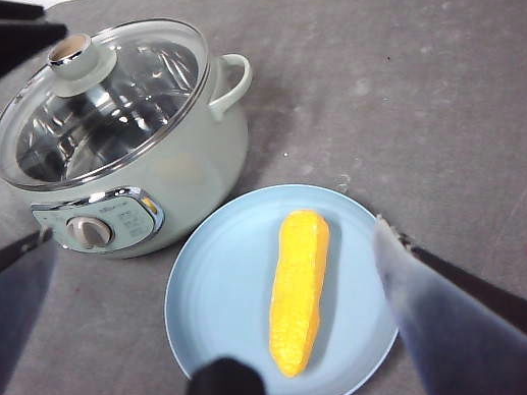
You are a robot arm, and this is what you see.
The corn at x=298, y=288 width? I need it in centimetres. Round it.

approx. 4 centimetres

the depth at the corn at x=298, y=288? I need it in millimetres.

approx. 352 millimetres

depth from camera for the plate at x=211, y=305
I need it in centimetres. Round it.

approx. 40 centimetres

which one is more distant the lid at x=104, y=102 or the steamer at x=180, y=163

the lid

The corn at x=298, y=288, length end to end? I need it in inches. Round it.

approx. 5 inches

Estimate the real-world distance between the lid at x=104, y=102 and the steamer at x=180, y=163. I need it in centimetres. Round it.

approx. 17 centimetres

